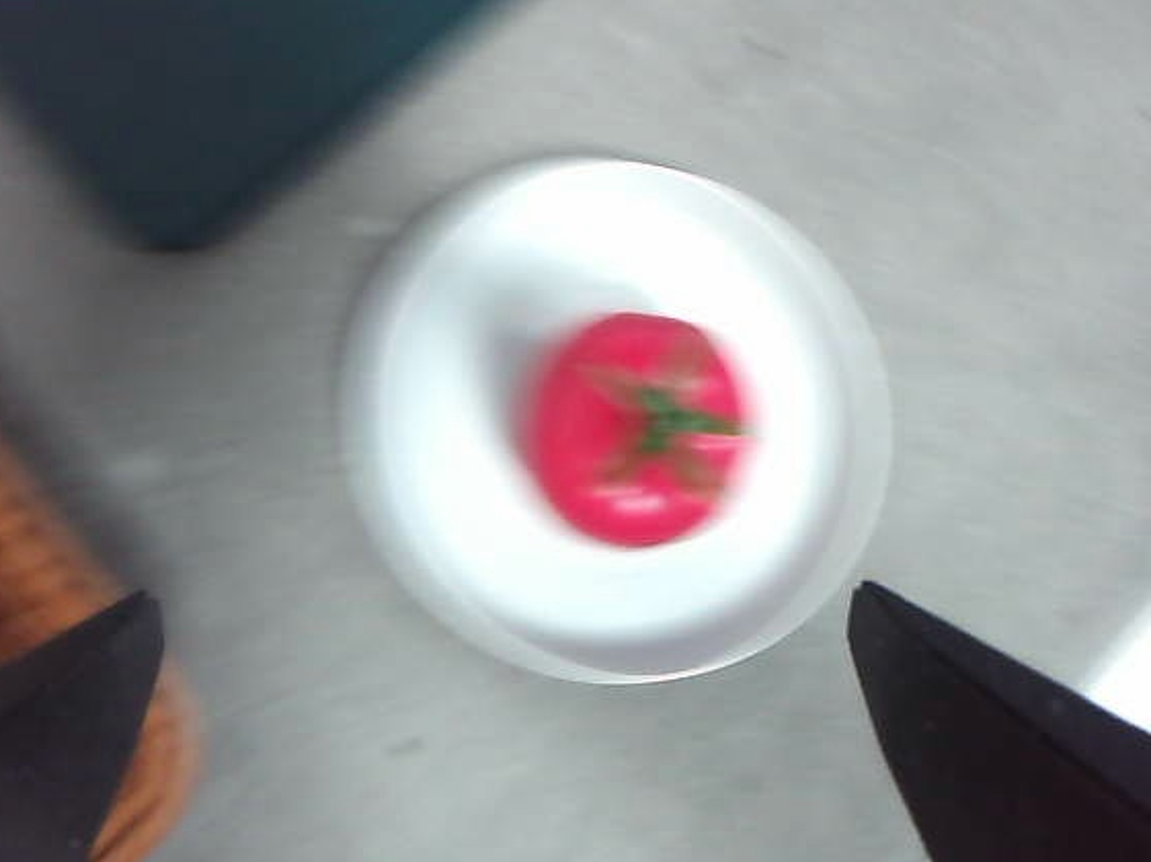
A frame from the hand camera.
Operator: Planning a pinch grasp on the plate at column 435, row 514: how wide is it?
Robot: 20.6 cm
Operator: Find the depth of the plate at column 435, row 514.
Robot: 33.5 cm
